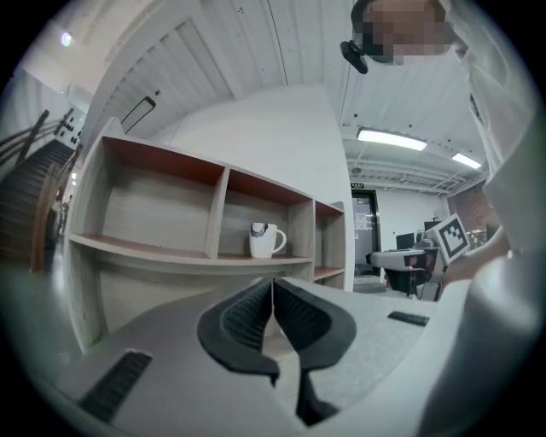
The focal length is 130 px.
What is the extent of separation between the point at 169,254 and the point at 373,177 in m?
4.425

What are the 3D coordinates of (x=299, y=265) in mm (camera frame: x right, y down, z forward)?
(95, 176, 446)

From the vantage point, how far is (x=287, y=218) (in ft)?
1.786

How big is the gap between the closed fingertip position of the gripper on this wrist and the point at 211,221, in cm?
26.0

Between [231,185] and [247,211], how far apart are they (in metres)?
0.108

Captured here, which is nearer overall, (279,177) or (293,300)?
(293,300)

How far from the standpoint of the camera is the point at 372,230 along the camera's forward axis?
10.343 feet

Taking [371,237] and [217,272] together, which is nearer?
[217,272]

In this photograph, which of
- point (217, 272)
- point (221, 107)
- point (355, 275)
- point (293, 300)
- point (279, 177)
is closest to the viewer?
point (293, 300)

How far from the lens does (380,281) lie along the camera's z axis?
8.942 feet

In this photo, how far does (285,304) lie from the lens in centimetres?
8.9

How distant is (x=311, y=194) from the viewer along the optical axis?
2.557 feet

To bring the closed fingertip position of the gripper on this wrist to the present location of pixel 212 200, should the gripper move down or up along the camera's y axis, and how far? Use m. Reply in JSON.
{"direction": "up", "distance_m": 0.105}

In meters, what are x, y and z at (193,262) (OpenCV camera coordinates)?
(-0.150, 0.085, 0.213)

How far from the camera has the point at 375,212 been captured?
3.179m

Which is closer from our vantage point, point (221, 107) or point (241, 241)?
point (241, 241)

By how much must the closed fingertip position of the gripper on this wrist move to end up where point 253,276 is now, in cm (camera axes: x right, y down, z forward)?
(-7.4, 15.0, 31.0)

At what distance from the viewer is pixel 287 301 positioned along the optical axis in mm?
87

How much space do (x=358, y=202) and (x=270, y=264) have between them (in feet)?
13.282

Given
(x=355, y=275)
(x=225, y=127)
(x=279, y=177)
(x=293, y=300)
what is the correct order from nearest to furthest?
1. (x=293, y=300)
2. (x=279, y=177)
3. (x=225, y=127)
4. (x=355, y=275)

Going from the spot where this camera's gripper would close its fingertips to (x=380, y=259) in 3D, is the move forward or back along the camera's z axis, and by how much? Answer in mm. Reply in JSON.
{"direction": "forward", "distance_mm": 87}

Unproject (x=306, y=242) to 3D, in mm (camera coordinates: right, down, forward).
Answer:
(120, 90, 442)

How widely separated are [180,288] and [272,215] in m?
0.395

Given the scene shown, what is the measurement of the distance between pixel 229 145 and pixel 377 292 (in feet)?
12.808

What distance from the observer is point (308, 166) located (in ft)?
2.719

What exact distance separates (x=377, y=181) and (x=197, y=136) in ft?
14.251

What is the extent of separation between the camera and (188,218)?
1.080 feet
